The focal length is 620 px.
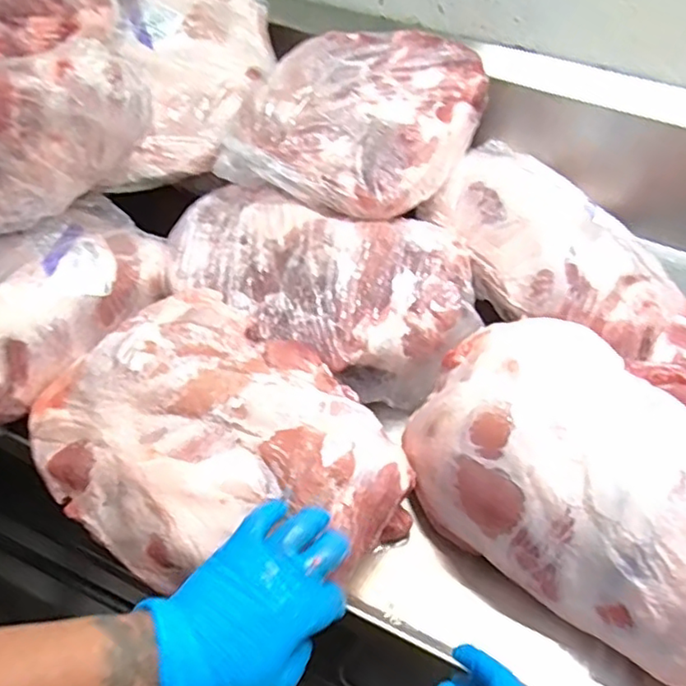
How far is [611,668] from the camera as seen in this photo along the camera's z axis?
520 mm

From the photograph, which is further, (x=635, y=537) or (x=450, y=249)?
(x=450, y=249)

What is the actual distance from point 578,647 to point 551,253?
39.1 centimetres

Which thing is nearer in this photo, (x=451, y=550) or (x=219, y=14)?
(x=451, y=550)

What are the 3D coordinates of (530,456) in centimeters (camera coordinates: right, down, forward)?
(15.0, 9.0, 49.7)

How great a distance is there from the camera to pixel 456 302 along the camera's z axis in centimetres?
63.1

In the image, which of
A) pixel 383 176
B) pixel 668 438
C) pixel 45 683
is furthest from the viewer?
pixel 383 176

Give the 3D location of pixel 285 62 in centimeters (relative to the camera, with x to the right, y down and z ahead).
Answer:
(-7.2, -35.0, 77.3)

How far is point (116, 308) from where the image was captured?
2.214ft

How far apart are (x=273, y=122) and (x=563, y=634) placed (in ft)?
1.981

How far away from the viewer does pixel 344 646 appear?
1231 mm

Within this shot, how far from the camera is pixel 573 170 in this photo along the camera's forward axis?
90.8 cm

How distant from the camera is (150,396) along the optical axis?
561mm

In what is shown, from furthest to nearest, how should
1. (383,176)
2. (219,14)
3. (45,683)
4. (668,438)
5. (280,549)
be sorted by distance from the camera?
1. (219,14)
2. (383,176)
3. (668,438)
4. (280,549)
5. (45,683)

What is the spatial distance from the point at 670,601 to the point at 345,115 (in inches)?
22.89

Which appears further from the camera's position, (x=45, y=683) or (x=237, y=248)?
(x=237, y=248)

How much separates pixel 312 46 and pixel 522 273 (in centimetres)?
39.0

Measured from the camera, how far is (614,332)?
655 mm

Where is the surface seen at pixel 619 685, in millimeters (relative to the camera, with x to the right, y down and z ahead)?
(231, 286, 519)

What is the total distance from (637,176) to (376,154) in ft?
1.382

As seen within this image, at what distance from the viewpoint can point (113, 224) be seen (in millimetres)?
736

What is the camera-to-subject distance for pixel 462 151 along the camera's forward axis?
2.597 feet

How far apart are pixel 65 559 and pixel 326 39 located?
1.146 metres
